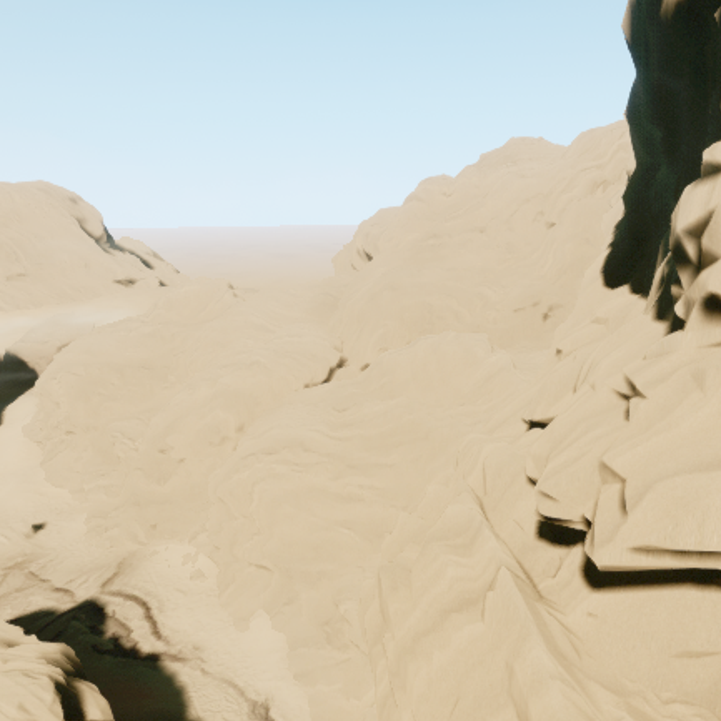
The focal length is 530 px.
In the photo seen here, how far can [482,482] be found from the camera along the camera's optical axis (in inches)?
480

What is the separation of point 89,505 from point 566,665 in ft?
143

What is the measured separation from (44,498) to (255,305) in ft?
75.8

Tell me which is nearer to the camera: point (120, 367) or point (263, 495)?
point (263, 495)

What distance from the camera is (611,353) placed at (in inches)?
391

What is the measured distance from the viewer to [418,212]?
4565cm

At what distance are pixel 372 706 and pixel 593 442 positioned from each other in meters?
19.7

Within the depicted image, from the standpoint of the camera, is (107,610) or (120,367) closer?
(107,610)

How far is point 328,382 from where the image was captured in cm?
3916

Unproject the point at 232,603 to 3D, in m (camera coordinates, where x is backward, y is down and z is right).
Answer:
(-32.00, 14.18, -7.32)

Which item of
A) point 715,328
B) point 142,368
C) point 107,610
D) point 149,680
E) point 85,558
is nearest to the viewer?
point 715,328

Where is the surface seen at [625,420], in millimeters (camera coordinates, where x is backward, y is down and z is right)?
(-8328, 972, 4327)

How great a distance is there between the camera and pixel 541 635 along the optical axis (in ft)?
24.2

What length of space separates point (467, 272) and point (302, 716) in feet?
97.7

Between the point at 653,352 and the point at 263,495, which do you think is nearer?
the point at 653,352

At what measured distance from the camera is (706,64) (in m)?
7.72

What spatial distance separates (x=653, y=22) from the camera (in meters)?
9.07

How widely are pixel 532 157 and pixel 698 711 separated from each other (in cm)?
5003

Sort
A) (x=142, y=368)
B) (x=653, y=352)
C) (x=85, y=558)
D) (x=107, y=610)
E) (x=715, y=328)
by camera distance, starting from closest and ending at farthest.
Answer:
1. (x=715, y=328)
2. (x=653, y=352)
3. (x=107, y=610)
4. (x=85, y=558)
5. (x=142, y=368)

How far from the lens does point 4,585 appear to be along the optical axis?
3601 cm

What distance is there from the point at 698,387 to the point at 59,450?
172ft

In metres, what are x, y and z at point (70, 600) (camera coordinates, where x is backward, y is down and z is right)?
(-34.14, 14.55, -17.39)

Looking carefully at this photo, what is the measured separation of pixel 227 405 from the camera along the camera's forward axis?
37.3 metres
